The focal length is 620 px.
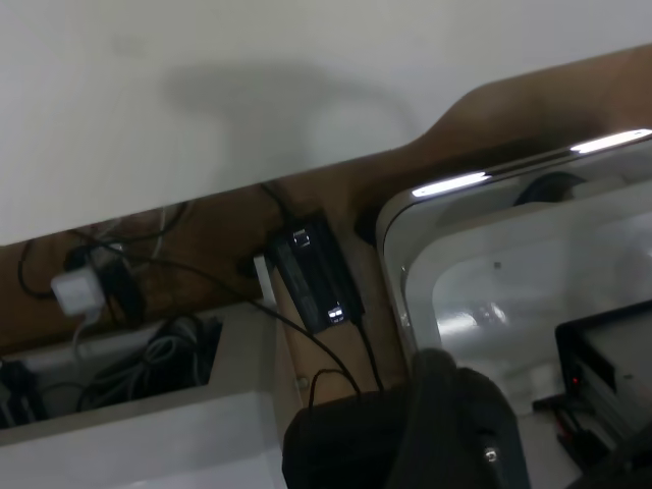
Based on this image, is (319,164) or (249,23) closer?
(249,23)

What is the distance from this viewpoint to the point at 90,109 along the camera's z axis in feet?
1.295

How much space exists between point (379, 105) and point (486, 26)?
0.265 feet

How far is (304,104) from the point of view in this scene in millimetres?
400

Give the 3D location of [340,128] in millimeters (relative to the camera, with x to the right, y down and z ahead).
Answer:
(5, -80, 406)

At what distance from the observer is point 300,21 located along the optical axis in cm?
38.6

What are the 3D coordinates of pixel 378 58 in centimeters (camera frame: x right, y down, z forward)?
(2.9, -12.2, 39.4)

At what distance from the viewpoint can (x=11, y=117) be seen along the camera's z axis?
39.4 centimetres

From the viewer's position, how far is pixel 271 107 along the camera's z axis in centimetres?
39.9

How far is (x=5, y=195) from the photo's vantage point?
0.408 metres

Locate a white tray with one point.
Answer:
(408,264)

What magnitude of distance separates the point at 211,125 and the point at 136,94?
49 millimetres

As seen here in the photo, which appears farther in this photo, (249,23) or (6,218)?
(6,218)

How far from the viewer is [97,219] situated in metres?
0.416

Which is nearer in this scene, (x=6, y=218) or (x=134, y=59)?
(x=134, y=59)

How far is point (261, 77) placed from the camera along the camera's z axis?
394mm

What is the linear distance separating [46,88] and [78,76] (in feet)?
0.071

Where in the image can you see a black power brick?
(311, 270)

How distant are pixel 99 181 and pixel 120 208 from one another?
0.021 m
